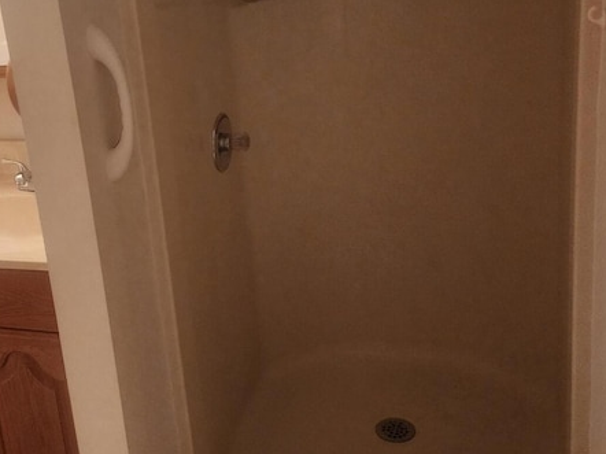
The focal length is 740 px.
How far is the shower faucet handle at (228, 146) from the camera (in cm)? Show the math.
Opposite edges: (224, 112), (224, 172)
Real span ~ 15.0 cm
Apparent span = 172 - 112 = 60 px
Depth = focal length * real span / apparent span = 740 * 15.0 / 60 = 185.0 cm
